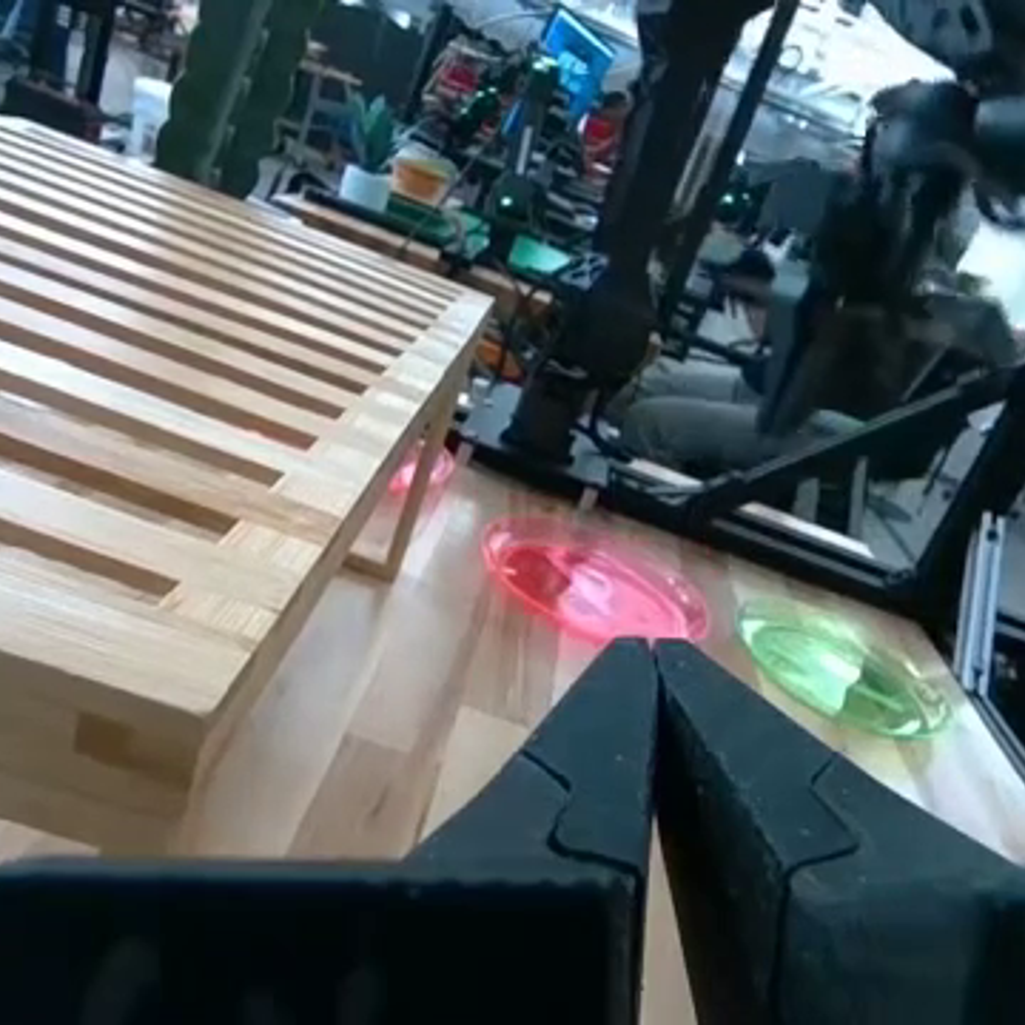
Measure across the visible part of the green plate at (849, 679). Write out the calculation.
Actual size ≈ 16.1 cm
Edge pixels: (740, 609), (936, 731)
Apparent size = √((936 − 740)² + (731 − 609)²) = 231 px
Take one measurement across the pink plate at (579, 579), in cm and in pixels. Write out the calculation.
Actual size ≈ 16.8 cm
Edge pixels: (486, 532), (699, 639)
Apparent size = √((699 − 486)² + (639 − 532)²) = 238 px
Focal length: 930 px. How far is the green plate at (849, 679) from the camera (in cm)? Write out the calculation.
Depth = focal length × actual size / apparent size = 930 × 16.1 / 231 = 64.8 cm
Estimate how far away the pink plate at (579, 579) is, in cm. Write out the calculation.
Depth = focal length × actual size / apparent size = 930 × 16.8 / 238 = 65.6 cm
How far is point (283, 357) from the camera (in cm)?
28.2
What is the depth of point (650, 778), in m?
0.071
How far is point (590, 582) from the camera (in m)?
0.650
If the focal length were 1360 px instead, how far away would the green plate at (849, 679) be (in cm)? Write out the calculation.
Depth = focal length × actual size / apparent size = 1360 × 16.1 / 231 = 94.8 cm
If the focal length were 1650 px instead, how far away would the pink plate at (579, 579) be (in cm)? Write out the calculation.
Depth = focal length × actual size / apparent size = 1650 × 16.8 / 238 = 116.5 cm
